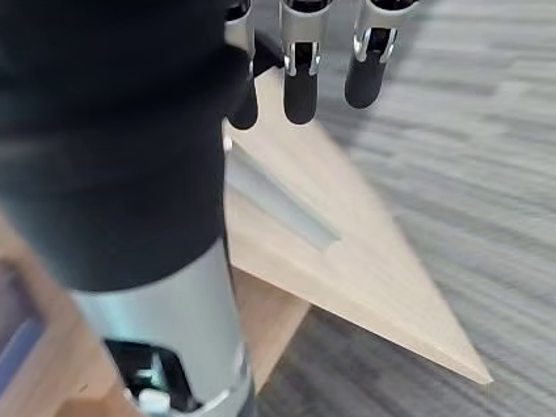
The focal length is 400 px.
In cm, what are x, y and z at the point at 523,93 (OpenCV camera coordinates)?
(52.5, -24.6, 89.0)

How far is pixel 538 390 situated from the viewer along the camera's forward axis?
2.140 feet

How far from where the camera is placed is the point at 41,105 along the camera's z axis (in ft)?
0.139

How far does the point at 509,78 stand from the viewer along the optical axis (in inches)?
36.42

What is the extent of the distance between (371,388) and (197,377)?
800 mm

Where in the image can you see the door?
[324, 230]

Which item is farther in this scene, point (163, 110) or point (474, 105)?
point (474, 105)

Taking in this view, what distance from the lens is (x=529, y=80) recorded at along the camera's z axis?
0.898m

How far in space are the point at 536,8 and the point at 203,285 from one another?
1.200 m

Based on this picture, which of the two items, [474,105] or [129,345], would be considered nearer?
[129,345]

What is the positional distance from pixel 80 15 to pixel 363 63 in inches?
5.51

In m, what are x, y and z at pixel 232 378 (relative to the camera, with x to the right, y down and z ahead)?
(-0.009, 0.033, 0.076)

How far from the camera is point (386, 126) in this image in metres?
1.046

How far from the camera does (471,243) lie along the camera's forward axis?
0.801m

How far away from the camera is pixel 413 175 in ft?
3.075

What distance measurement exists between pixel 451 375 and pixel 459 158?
0.451 metres

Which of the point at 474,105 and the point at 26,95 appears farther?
the point at 474,105

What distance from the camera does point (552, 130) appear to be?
2.699ft
